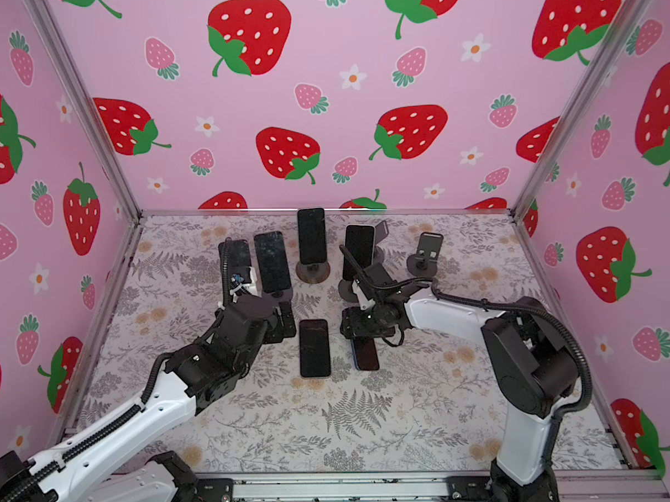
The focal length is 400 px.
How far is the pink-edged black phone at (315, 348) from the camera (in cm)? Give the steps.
Real span ≈ 14.1 cm
Opposite edges: (315, 318), (315, 377)
Apparent span = 377 - 318 = 59 px
Distance = focal length × real span / apparent span = 400 × 14.1 / 59 = 95.6 cm
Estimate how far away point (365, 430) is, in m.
0.839
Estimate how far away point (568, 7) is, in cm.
83.9
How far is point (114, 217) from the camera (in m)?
1.174
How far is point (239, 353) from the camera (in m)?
0.576
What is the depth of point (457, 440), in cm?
82.5
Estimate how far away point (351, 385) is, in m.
0.901
